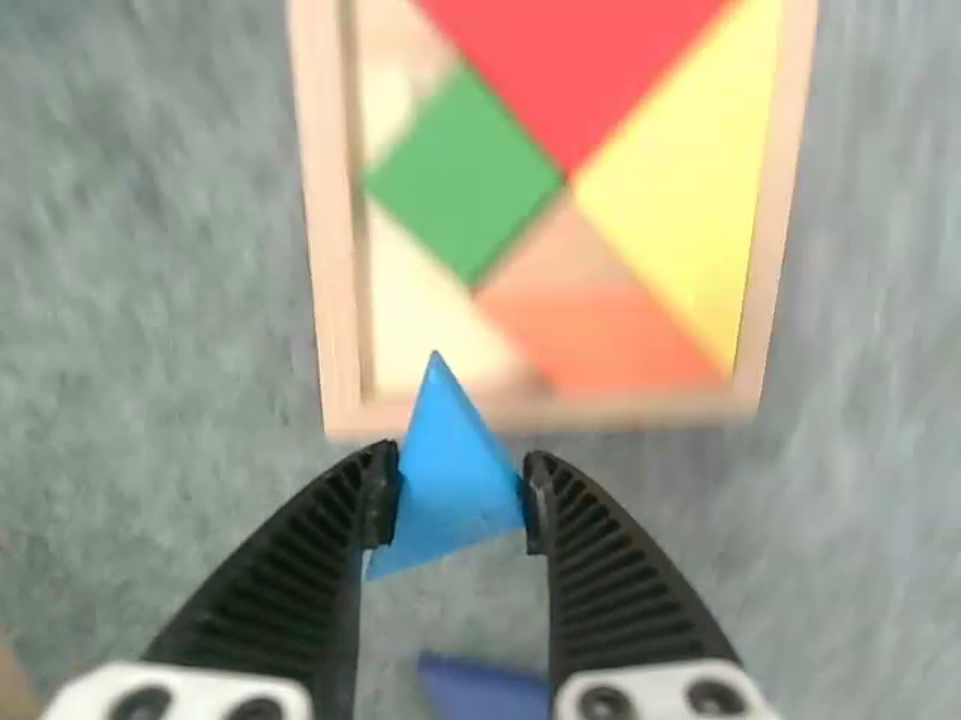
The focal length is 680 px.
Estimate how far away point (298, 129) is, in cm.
15.8
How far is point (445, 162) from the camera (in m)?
0.155
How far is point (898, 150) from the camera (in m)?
0.191
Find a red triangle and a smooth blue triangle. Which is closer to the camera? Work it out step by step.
Red triangle: at (584, 60), depth ≈ 15.6 cm
Smooth blue triangle: at (440, 443), depth ≈ 12.0 cm
Compare the depths: 12.0 < 15.6
Closer: smooth blue triangle
